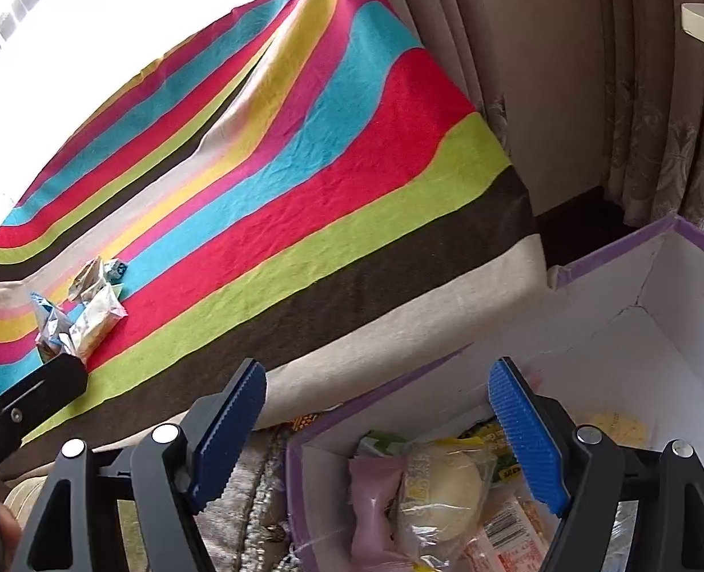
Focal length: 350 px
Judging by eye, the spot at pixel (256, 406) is 108 millimetres from the camera.
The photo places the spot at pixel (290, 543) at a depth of 150 millimetres.
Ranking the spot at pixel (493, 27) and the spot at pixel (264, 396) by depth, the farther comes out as the spot at pixel (493, 27).
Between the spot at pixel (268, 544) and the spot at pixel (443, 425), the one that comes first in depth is the spot at pixel (268, 544).
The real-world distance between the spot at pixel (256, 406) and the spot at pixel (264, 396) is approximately 8 millimetres.
